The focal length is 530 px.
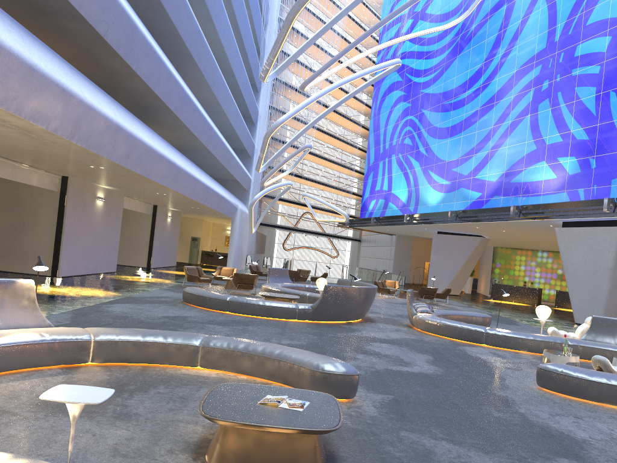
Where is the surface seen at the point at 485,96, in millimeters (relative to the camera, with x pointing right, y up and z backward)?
(9595, 8268, -28875)

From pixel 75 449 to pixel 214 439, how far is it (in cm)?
106

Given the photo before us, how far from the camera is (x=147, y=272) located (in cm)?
2520

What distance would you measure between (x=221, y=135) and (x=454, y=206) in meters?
13.7

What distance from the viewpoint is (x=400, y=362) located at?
365 inches

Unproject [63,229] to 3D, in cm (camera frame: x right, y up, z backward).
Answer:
(-829, 69, -1808)

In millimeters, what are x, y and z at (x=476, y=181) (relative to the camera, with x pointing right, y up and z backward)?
(9081, 3678, -28900)

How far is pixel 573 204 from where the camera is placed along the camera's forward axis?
20071 mm

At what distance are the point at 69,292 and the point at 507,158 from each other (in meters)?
21.2

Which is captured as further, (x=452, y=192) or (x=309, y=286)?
(x=452, y=192)

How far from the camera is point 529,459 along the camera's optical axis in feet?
16.5

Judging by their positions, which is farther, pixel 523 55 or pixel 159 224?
pixel 159 224

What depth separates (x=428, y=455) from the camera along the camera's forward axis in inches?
190

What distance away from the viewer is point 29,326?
6685 mm

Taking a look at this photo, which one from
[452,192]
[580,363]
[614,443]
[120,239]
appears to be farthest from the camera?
[452,192]

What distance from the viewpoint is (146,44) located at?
45.4 ft

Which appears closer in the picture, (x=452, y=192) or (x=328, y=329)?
(x=328, y=329)

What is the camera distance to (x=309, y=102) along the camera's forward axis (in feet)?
86.8

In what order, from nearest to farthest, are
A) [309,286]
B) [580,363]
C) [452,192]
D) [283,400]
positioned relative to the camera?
1. [283,400]
2. [580,363]
3. [309,286]
4. [452,192]

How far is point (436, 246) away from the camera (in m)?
35.7

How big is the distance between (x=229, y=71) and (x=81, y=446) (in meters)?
29.6

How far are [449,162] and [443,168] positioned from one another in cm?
74

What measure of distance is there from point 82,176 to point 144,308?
7.48 meters
